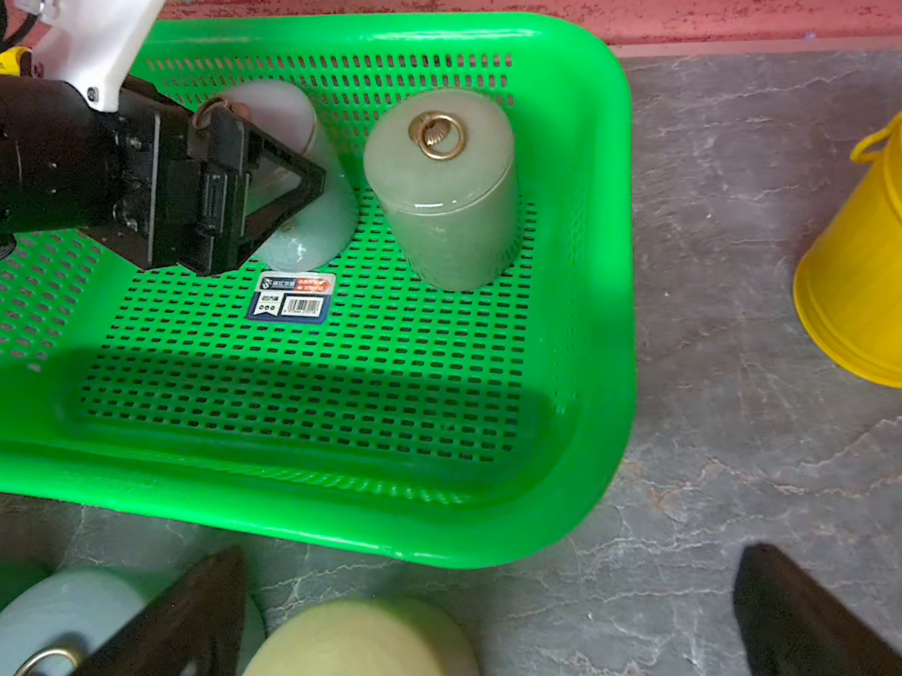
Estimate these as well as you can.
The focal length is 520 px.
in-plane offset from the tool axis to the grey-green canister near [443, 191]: left by 0.020 m, then up by 0.012 m
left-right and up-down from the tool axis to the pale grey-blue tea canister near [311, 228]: left by 0.104 m, then down by 0.024 m
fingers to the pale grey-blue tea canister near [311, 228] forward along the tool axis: 0.231 m
